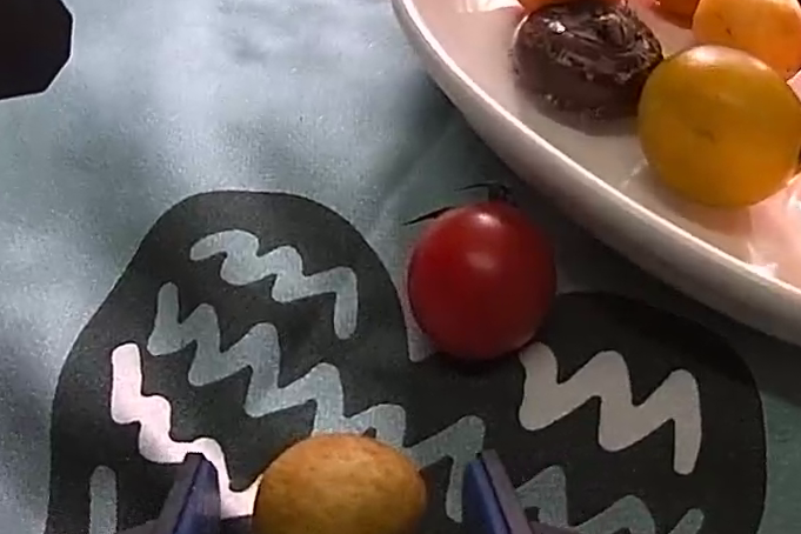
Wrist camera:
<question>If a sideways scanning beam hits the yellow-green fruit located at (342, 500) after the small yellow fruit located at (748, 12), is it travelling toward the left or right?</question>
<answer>left</answer>
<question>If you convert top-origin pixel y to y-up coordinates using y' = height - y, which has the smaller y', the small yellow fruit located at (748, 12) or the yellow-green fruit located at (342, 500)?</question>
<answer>the yellow-green fruit</answer>
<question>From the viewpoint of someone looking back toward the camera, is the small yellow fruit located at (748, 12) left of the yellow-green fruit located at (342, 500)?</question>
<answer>yes</answer>
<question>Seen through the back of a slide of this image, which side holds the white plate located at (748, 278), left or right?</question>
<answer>left</answer>
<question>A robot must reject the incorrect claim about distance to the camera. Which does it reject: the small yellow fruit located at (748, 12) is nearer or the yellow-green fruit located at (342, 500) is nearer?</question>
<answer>the small yellow fruit is nearer</answer>
